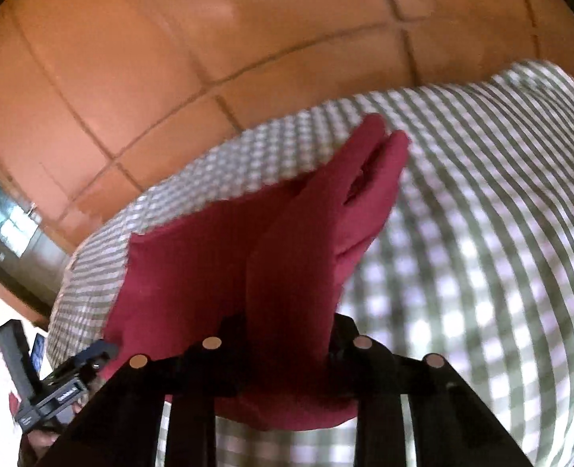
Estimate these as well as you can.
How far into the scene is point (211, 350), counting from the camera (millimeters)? It's about 75 mm away.
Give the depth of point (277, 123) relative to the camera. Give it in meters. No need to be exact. Point (277, 123) sits about 0.43 m away.
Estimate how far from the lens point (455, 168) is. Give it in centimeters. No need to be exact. Close to 21 cm.
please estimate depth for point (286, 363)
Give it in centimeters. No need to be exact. Around 8 cm.
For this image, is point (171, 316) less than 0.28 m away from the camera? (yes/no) Yes
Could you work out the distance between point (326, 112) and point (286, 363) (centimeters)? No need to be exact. Best guess: 40 cm.
